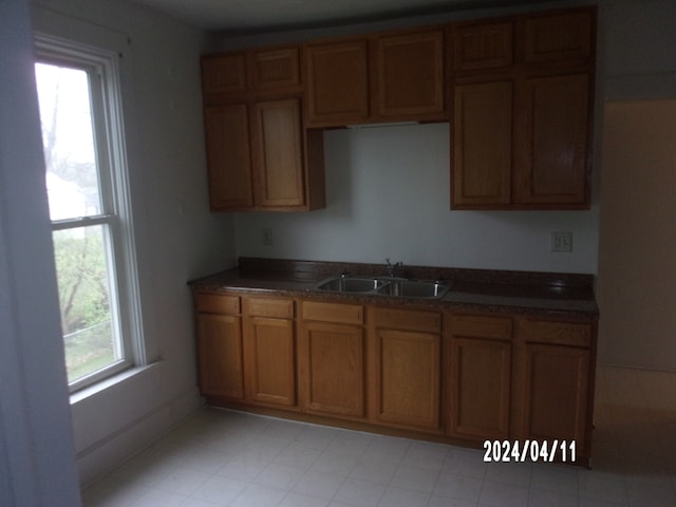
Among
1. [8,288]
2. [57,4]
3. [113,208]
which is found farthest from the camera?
[113,208]

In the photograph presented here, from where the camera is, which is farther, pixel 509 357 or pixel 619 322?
pixel 619 322

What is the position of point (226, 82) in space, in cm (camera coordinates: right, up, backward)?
(-73, 112, -339)

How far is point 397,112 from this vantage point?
2.98 metres

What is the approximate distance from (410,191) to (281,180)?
0.84 meters

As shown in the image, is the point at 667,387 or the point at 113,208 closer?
the point at 113,208

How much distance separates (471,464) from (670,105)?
2.87 metres

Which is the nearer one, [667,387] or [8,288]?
[8,288]

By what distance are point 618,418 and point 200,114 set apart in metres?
3.30

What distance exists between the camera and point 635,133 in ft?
12.3

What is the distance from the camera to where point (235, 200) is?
11.5ft

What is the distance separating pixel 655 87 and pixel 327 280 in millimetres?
2312

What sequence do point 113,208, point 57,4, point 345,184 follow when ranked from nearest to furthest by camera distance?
point 57,4 < point 113,208 < point 345,184

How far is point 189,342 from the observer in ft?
11.3

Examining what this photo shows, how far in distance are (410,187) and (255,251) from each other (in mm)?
1287

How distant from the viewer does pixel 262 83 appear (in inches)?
130

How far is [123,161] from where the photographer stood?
9.41ft

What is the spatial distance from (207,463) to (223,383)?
647 mm

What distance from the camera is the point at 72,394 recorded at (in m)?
2.65

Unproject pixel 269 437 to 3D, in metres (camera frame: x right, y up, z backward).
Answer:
(-0.41, -1.11, -3.11)

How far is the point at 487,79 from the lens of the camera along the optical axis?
2.79 m

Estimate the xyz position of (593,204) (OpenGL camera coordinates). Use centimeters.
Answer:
(146, 28, -296)

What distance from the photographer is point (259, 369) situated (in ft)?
10.8
